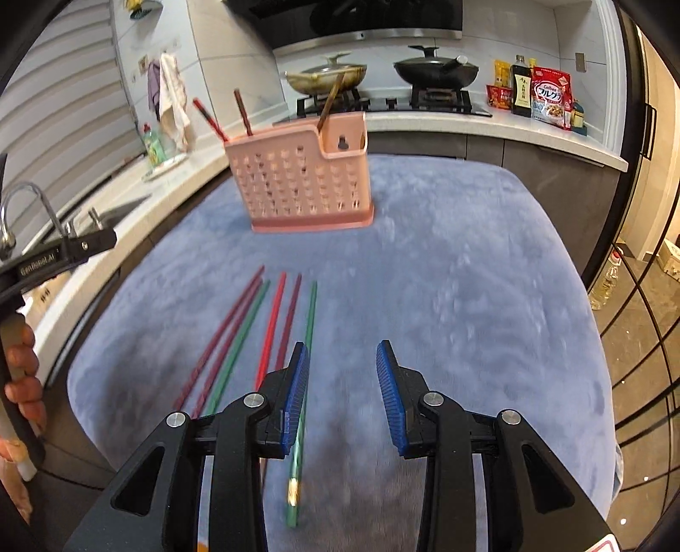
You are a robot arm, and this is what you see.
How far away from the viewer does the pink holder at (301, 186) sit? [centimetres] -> 31.5
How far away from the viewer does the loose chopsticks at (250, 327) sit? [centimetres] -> 25.8
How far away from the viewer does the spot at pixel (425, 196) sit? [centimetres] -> 39.0
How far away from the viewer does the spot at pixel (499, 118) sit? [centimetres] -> 61.0
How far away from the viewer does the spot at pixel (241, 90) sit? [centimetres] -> 80.0
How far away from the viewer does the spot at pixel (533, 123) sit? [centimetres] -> 59.4
